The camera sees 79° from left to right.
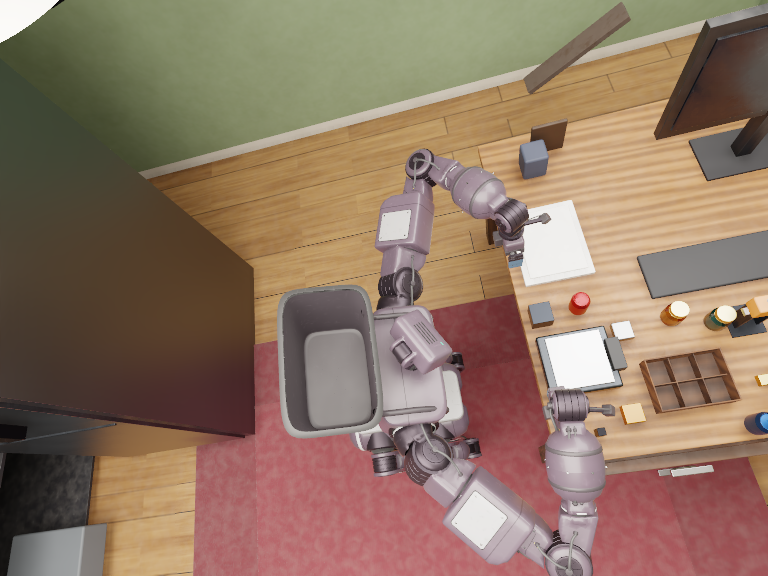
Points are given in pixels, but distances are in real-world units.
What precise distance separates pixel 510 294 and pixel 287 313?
162.4 cm

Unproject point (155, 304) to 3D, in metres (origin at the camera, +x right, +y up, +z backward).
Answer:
(-0.930, -0.067, -1.906)

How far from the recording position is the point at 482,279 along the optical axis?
2.550 metres

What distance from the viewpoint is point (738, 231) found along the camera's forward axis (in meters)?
1.588

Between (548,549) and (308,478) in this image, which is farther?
(308,478)

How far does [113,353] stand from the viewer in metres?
1.630

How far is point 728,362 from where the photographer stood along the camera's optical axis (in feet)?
4.776

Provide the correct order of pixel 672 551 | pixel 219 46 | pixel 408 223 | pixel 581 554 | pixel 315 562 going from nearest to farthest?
pixel 581 554 < pixel 408 223 < pixel 672 551 < pixel 315 562 < pixel 219 46

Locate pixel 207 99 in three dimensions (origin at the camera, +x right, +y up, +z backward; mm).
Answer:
(-1052, 1123, -2791)

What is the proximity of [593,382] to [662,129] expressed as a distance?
0.830m

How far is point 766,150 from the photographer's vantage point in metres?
1.653

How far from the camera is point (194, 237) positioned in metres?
2.301

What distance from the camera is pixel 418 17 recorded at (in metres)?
2.473

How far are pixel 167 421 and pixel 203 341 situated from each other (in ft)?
1.480

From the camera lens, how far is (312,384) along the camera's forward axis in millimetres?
1262

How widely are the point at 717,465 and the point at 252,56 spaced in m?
3.002

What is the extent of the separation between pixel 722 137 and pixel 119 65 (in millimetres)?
2842

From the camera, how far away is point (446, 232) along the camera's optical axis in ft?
8.855

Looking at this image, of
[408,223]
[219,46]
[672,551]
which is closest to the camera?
[408,223]

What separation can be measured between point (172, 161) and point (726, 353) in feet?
10.761

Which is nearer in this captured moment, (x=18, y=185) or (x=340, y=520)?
(x=18, y=185)

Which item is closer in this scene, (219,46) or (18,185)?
(18,185)

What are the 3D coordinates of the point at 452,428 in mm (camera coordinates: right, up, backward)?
(262, -537, -1789)
